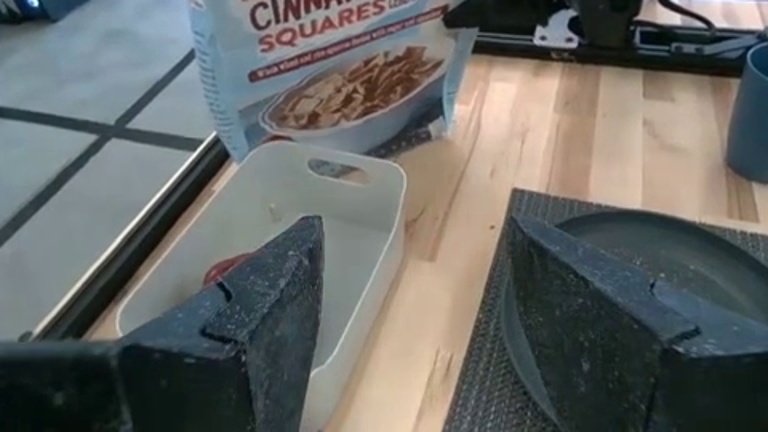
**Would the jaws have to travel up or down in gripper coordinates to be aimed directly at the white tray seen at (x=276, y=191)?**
down

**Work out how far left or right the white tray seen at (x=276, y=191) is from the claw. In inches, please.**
left: 4 inches

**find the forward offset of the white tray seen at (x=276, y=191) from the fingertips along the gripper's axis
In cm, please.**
33 centimeters

